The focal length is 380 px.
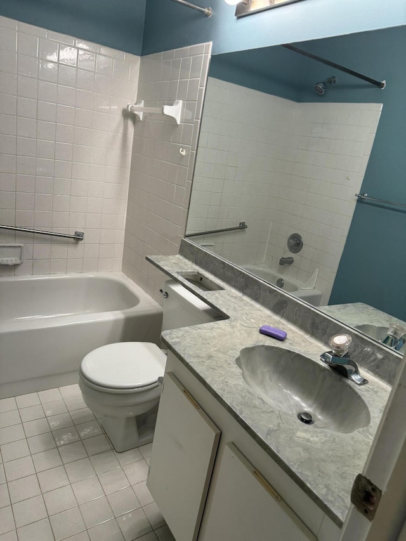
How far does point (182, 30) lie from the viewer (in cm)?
213

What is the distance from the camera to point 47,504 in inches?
60.6

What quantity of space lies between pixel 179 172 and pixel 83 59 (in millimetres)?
1026

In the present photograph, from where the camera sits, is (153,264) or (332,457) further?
(153,264)

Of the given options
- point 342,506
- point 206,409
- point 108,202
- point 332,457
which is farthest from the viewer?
point 108,202

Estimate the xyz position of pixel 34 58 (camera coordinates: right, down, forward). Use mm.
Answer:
(-1021, -1288, 2281)

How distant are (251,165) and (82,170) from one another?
134cm

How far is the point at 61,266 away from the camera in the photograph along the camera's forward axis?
9.07 ft

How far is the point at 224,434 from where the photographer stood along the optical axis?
3.29ft

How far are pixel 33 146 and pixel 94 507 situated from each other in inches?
82.3

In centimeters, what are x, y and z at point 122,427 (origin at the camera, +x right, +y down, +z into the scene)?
(-39, 76, 182)

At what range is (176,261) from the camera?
206cm

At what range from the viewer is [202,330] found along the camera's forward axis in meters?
1.29

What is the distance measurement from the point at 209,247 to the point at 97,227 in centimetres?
115

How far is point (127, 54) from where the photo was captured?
2.56 metres

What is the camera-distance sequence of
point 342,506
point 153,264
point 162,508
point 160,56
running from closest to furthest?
point 342,506, point 162,508, point 153,264, point 160,56

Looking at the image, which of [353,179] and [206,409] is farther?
[353,179]

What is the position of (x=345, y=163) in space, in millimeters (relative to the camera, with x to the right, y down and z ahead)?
(509, -384, 1347)

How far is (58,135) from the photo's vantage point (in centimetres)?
248

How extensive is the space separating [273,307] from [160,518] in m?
0.99

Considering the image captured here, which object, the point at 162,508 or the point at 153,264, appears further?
the point at 153,264

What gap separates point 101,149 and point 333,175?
5.94 feet

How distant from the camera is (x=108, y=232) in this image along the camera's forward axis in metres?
2.87
